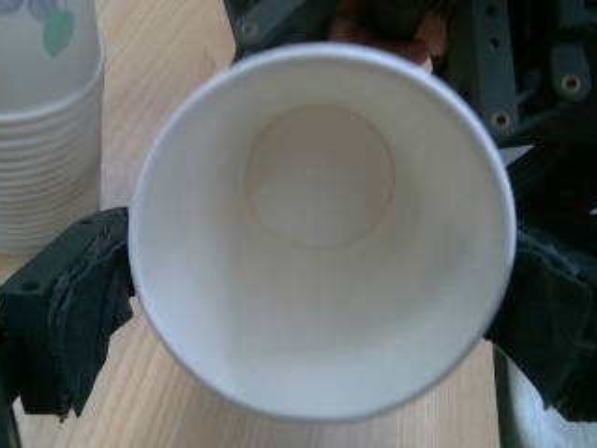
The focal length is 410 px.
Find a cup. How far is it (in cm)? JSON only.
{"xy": [323, 213], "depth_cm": 12.9}
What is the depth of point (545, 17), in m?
0.117
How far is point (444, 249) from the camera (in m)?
0.090
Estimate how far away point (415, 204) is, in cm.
10.3
